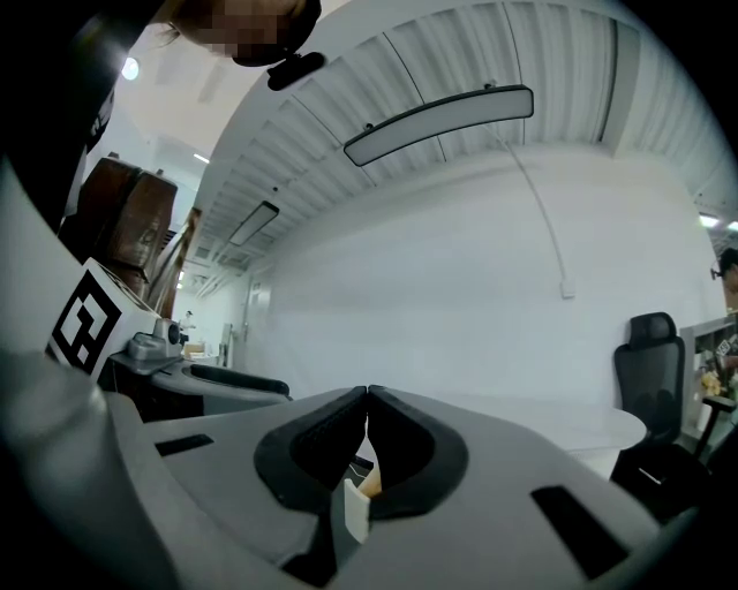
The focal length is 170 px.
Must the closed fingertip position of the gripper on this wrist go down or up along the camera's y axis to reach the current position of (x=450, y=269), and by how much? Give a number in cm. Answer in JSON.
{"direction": "up", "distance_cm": 23.5}

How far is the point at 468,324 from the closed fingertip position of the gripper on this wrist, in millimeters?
1037

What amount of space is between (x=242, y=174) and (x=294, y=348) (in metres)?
1.98

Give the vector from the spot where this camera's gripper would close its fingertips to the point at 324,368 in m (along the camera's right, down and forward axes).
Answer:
(-0.410, 0.590, 1.352)

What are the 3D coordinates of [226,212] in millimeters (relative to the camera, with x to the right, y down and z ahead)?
(-2047, -1188, 1891)

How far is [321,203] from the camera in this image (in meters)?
1.96

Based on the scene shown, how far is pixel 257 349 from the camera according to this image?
2.19 metres

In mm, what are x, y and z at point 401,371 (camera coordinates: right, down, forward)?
(204, 504, 1097)

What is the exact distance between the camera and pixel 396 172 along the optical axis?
4.936ft

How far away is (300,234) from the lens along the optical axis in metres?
2.26

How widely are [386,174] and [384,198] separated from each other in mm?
276

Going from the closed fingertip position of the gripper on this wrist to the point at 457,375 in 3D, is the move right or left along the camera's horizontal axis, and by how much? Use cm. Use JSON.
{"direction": "right", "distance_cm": 51.3}

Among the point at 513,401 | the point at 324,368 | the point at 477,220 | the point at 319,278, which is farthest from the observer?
the point at 319,278

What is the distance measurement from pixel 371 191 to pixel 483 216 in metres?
1.17

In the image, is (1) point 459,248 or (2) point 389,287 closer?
(1) point 459,248

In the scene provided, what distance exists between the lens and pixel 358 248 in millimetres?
1583

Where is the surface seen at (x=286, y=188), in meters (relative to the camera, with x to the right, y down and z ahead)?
(-0.961, -1.226, 1.668)

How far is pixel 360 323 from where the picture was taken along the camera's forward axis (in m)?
1.37

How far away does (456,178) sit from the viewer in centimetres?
120.5

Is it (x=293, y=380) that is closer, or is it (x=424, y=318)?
(x=424, y=318)

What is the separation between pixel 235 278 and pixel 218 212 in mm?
2156

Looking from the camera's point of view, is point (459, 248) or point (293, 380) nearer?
point (459, 248)

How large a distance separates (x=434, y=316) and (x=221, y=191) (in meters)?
2.66

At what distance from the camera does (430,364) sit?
39.76 inches

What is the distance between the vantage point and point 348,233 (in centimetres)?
170.5

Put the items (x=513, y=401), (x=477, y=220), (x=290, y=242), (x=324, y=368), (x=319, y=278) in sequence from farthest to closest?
(x=290, y=242) → (x=319, y=278) → (x=324, y=368) → (x=477, y=220) → (x=513, y=401)

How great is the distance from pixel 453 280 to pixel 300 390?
1707mm
